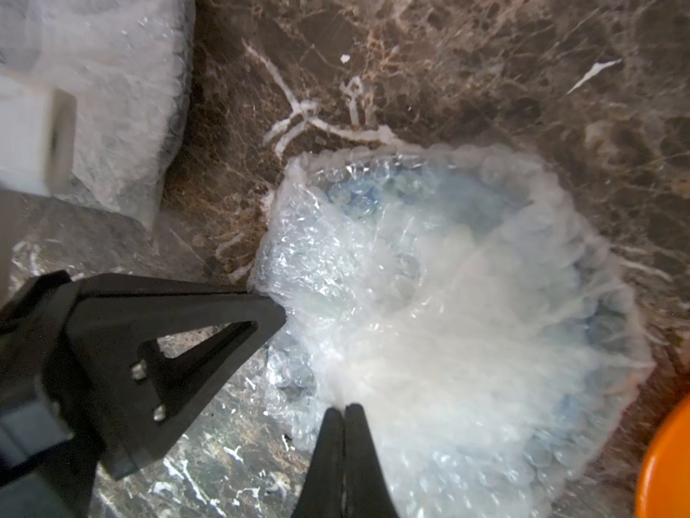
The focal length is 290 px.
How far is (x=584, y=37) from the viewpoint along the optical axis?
113 mm

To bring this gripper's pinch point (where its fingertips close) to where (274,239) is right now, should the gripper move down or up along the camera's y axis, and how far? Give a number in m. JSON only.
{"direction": "up", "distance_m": 0.058}

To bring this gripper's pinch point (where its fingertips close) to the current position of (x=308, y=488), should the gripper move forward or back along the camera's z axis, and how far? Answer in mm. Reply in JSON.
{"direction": "back", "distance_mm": 32}

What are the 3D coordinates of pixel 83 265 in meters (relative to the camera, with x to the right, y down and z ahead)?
(-0.188, 0.004, 0.207)

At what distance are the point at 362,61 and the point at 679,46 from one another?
0.390 feet

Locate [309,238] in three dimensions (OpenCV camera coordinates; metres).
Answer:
(-0.016, -0.008, 0.130)

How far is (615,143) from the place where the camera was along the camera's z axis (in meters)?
0.115

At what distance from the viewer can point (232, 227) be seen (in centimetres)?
16.8

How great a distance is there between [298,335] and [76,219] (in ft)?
0.602

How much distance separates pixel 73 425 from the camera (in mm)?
84

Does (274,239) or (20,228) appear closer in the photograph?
(274,239)

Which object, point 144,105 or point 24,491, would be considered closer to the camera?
point 24,491

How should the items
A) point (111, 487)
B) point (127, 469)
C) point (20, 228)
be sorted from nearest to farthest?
1. point (127, 469)
2. point (20, 228)
3. point (111, 487)

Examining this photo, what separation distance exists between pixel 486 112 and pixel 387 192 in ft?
0.182

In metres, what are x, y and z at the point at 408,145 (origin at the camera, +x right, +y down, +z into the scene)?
(0.030, -0.049, 0.136)

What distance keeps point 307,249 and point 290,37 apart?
9.9cm

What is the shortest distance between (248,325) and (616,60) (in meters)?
0.187

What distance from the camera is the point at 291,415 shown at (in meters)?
0.171

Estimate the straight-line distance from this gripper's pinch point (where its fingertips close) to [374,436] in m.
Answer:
0.063

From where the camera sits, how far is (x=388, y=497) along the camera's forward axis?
6.1 cm

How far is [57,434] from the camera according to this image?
0.078 m

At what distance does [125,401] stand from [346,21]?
175mm

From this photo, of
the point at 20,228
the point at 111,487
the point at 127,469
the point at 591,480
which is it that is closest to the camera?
the point at 127,469

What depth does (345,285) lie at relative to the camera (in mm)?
135

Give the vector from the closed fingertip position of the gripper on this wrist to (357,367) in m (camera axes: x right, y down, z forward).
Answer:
(0.006, -0.001, 0.047)

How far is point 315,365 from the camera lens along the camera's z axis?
0.151 m
